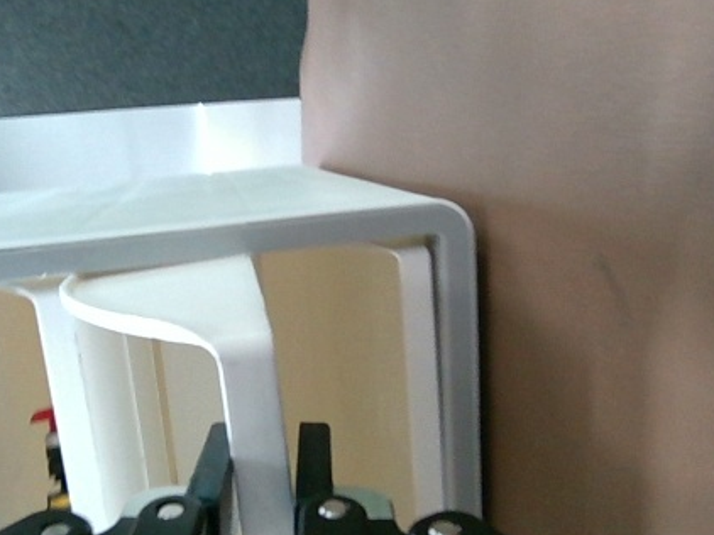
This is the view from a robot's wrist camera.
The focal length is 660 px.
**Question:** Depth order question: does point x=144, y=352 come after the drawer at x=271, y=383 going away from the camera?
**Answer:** yep

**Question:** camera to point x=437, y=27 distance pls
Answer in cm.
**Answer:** 27.6cm

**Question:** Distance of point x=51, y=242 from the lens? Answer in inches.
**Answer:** 8.5in

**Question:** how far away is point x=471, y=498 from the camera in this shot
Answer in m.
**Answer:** 0.276m

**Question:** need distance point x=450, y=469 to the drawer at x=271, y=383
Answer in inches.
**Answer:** 5.8in

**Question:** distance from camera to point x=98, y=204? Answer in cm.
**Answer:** 33.9cm

